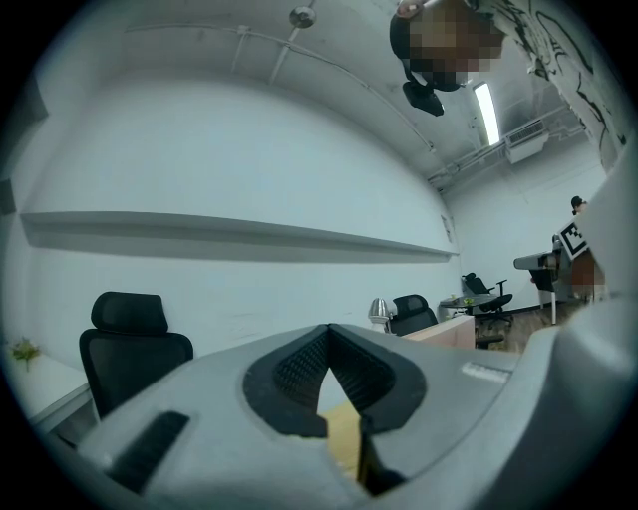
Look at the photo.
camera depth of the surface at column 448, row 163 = 223.6 centimetres.
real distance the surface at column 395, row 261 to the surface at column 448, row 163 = 275.1 centimetres.
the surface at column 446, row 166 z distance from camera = 212.1 centimetres.
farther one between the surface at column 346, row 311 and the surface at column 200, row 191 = The surface at column 346, row 311.
